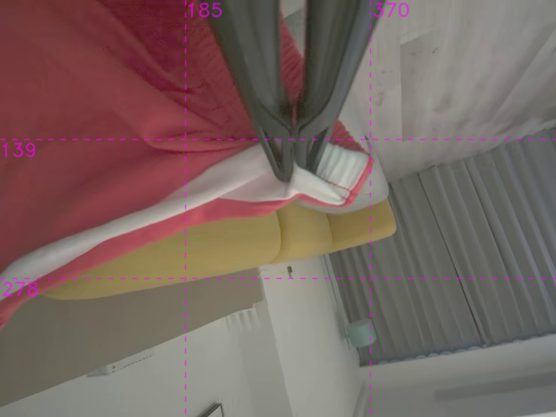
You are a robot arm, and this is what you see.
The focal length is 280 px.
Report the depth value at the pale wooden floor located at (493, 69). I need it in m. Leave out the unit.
1.35
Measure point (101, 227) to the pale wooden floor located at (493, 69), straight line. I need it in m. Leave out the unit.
1.87
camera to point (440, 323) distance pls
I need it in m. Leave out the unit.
3.09
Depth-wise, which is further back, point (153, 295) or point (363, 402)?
point (363, 402)
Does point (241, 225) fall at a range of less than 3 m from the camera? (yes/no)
Yes.
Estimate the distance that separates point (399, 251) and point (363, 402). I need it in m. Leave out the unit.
1.68
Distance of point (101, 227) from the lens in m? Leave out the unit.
0.13
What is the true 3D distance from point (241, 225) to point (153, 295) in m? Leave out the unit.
0.44
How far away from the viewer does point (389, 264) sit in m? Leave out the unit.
3.36
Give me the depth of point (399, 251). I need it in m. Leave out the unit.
3.32
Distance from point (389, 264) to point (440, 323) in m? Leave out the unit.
0.82
